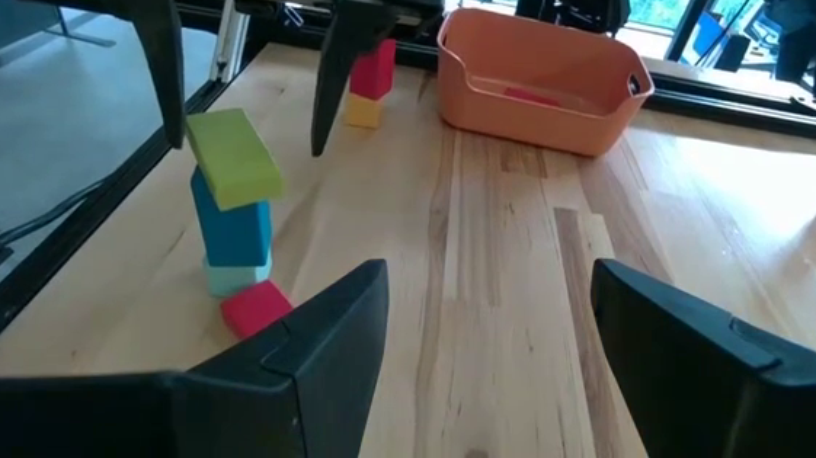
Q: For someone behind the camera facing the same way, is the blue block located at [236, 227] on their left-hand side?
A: yes
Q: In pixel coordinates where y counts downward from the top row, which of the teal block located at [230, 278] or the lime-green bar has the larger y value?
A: the teal block
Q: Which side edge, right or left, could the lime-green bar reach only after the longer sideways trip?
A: right
